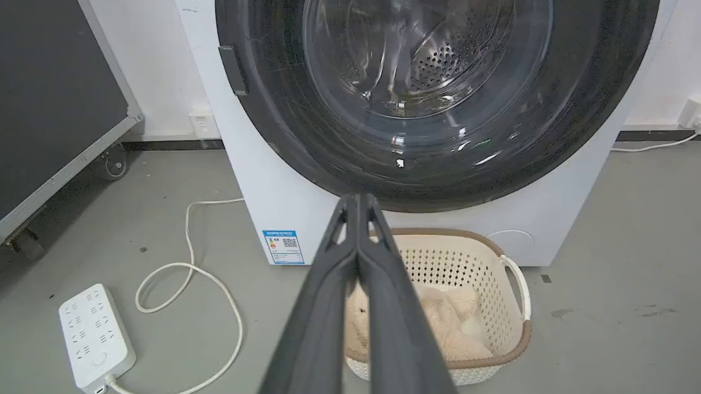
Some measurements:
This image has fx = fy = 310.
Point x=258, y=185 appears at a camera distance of 553 mm.
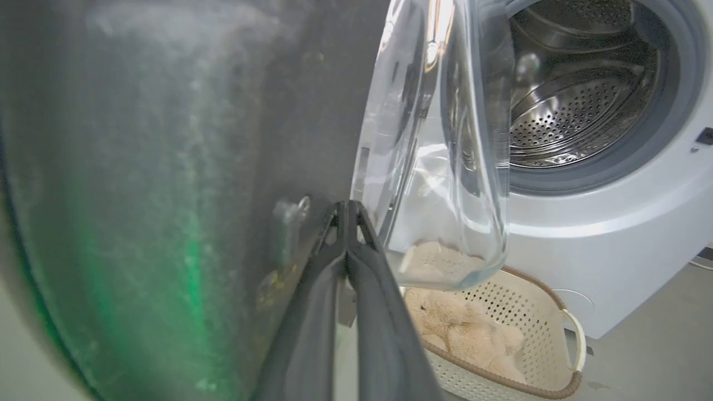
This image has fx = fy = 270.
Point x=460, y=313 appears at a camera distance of 479 mm.
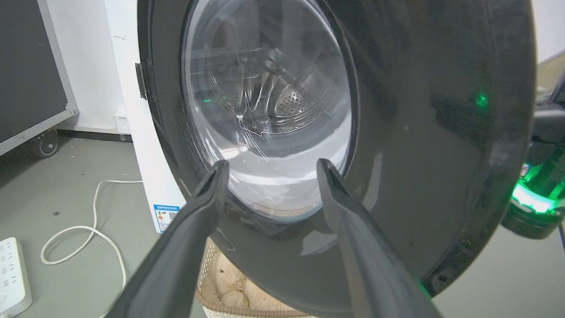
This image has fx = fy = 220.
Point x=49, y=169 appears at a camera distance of 868 mm.
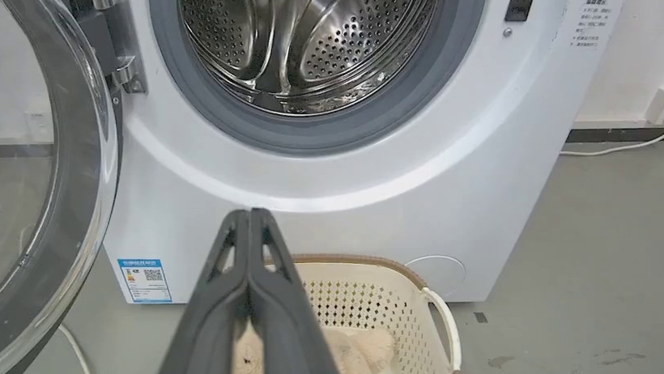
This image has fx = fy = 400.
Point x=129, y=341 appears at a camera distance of 606 mm.
